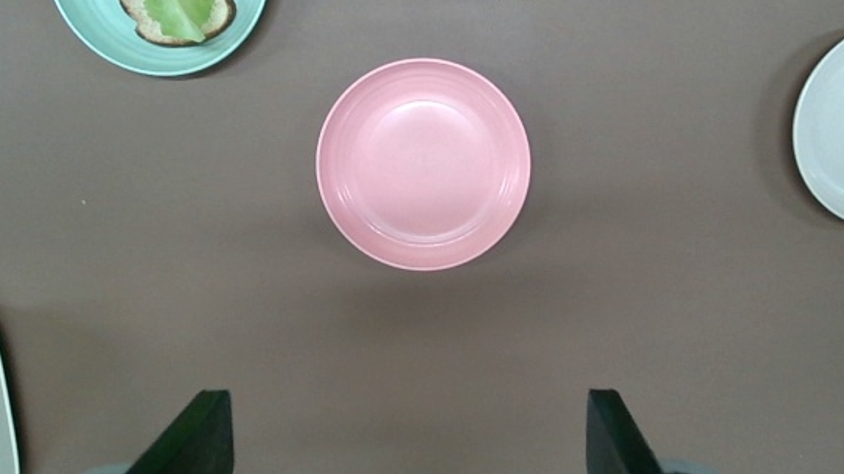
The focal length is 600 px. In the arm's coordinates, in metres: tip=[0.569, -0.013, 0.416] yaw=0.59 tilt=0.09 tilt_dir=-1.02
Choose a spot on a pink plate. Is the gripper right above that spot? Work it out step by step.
Pink plate: pixel (422, 149)
Spot straight below the gripper: (440, 165)
Gap right in the image ~ -0.017 m
Gap up in the image ~ 0.015 m
Image right, in the arm's axes = (cos(yaw), sin(yaw)) = (cos(0.59), sin(0.59)) = (0.831, 0.556)
Image up, in the arm's axes = (-sin(yaw), cos(yaw)) = (-0.556, 0.831)
Move = gap right * image right + gap up * image up = -0.017 * (0.831, 0.556) + 0.015 * (-0.556, 0.831) = (-0.022, 0.003) m
Goal = tip + move = (0.569, -0.013) + (-0.022, 0.003) = (0.547, -0.010) m
Distance to move = sqrt((-0.022)**2 + 0.003**2) = 0.022 m
Lined up (within 0.02 m)? 0.022 >= 0.02, so no
